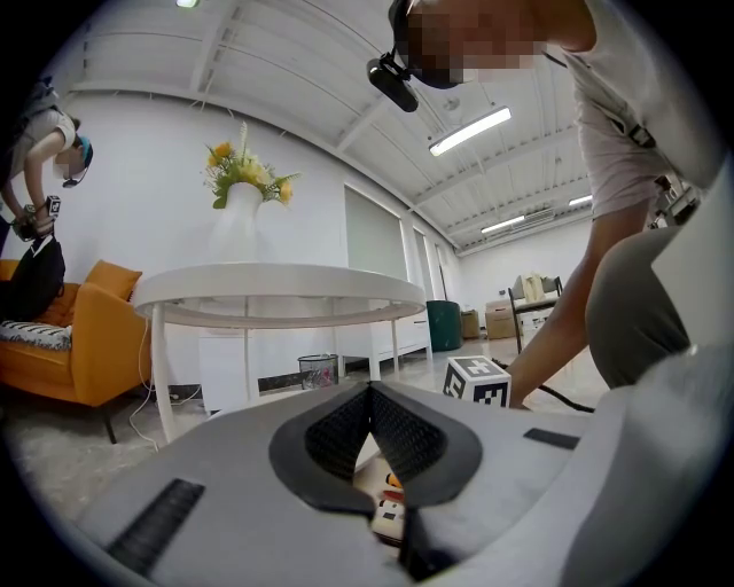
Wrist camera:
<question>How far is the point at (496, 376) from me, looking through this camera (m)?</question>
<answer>Approx. 0.16 m</answer>
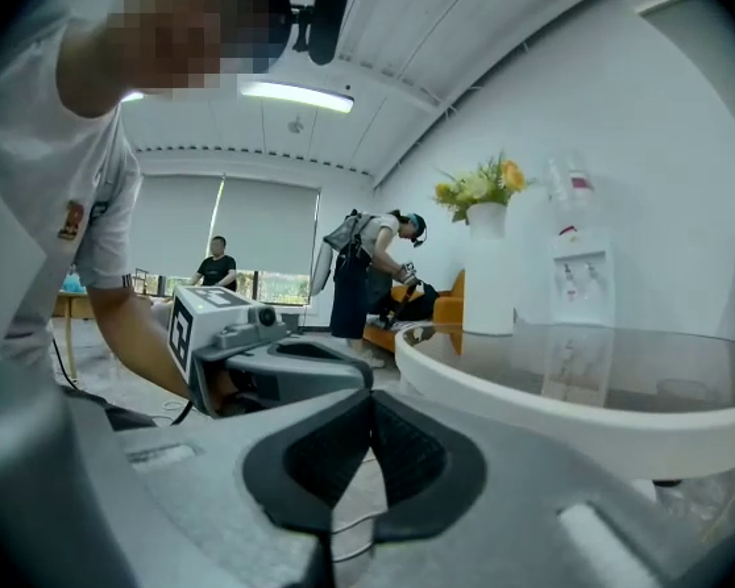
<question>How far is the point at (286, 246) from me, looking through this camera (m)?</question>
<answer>Approx. 3.17 m</answer>
